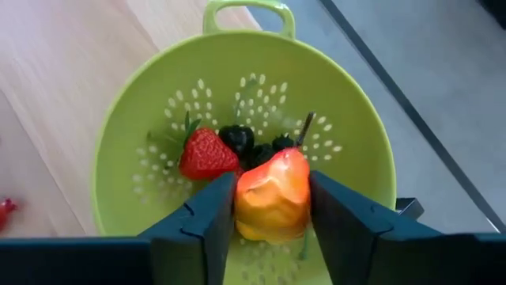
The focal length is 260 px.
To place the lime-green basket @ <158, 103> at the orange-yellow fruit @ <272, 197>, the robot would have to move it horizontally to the right in the image.
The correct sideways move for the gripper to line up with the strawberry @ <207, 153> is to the left.
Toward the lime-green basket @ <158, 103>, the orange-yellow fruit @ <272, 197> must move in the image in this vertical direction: up.
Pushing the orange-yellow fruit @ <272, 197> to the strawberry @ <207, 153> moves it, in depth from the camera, farther
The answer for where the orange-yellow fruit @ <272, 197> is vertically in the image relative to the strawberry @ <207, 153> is down.
